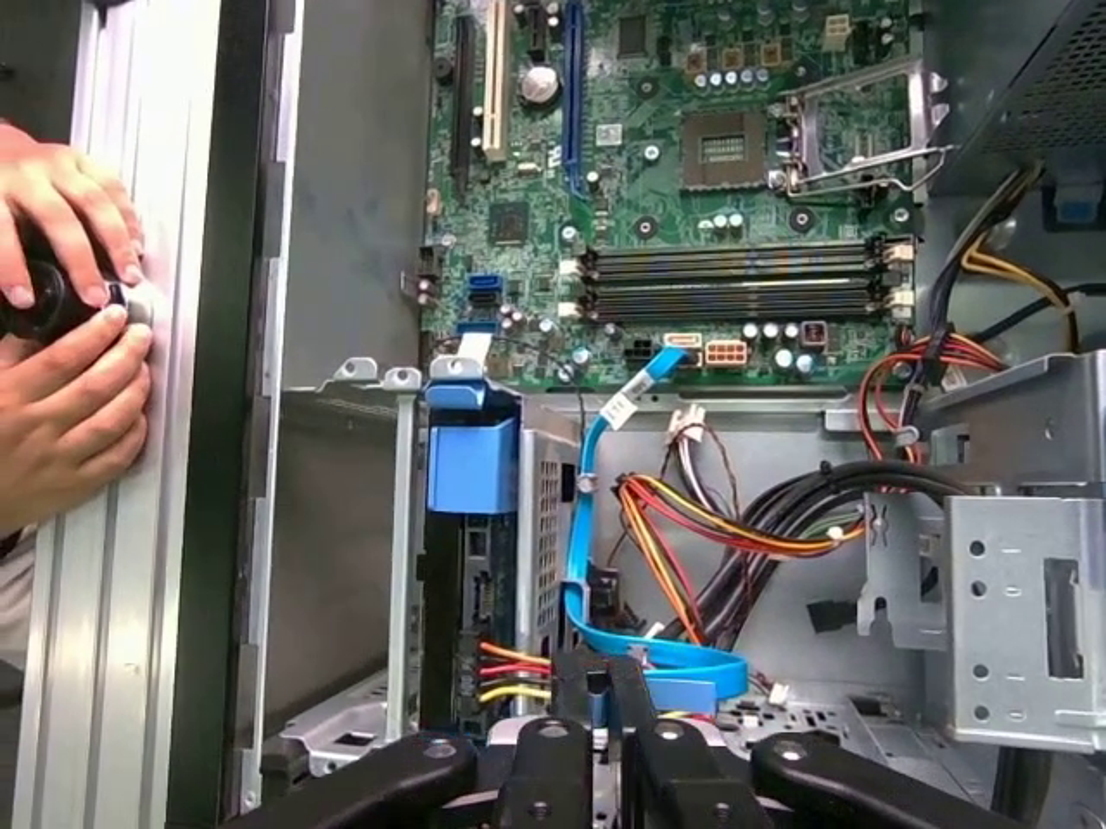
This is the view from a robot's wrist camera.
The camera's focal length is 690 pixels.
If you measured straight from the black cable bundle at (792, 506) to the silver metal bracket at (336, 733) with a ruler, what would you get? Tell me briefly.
About 19.5 centimetres.

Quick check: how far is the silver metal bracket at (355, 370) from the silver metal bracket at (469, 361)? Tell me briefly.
Approximately 4.0 centimetres.

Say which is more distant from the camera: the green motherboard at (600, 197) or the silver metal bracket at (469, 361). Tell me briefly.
The green motherboard sits farther back.

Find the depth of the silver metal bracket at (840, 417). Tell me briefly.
Depth: 32.4 centimetres.

